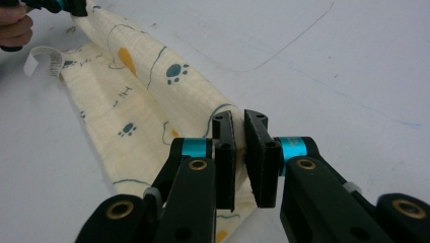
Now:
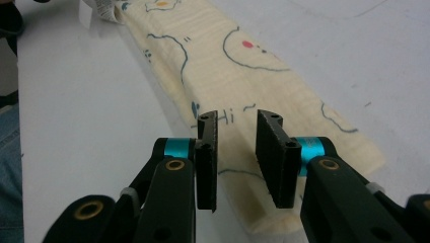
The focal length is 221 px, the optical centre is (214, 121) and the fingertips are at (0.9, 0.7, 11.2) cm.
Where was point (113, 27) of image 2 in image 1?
[57, 83]
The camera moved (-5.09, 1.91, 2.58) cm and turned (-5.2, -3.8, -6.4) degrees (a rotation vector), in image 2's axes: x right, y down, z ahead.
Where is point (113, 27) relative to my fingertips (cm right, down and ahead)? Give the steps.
In image 1: (57, 83)
Lens distortion: small
Corrected for the turn = (57, 83) rotated by (5.2, 3.8, 6.4) degrees = (81, 48)
Parallax in x = 81 - 113 = -32 px
Pixels from centre = 81 - 214 = -133 px
Depth = (focal length * move right - pixels from centre * move ahead) / parallax = (221 * (-5.09) - (-133) * 2.58) / (-32) = (-1124.89 - (-343.14)) / (-32) = -781.75 / (-32) = 24.4 cm
Right of the camera ~ -11.3 cm
Down from the camera ~ -10.4 cm
Offset = (right, down, depth) - fingertips = (-11.3, -10.4, 24.4) - (0.9, 0.7, 11.2) = (-12.2, -11.1, 13.2) cm
Would closing now pinch that exact spot? no
